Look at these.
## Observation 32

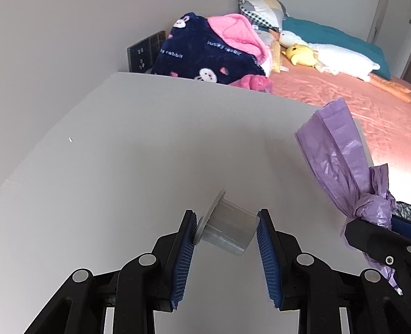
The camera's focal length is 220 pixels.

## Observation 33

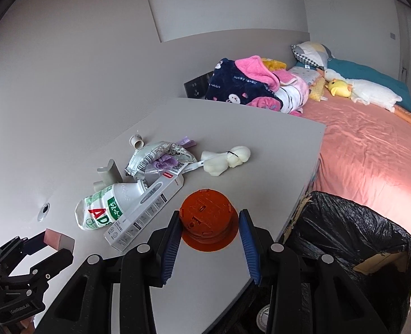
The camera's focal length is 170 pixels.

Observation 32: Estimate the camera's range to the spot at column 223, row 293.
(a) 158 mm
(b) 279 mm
(a) 158 mm

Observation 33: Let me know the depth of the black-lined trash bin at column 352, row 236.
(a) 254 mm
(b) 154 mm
(a) 254 mm

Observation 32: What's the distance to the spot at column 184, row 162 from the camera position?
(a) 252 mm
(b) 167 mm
(a) 252 mm

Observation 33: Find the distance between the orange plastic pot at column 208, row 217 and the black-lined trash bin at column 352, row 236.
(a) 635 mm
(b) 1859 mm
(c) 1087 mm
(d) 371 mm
(d) 371 mm

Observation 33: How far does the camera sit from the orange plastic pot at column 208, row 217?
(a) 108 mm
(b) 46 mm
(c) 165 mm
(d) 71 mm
(a) 108 mm

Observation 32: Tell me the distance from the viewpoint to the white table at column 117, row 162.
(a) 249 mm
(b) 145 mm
(a) 249 mm

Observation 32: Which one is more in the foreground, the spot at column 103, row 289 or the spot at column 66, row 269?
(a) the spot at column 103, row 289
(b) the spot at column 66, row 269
(a) the spot at column 103, row 289

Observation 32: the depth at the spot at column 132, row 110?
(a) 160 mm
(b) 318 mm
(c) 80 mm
(b) 318 mm

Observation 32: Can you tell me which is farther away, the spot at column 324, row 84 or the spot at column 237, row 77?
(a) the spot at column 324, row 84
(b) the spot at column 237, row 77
(a) the spot at column 324, row 84

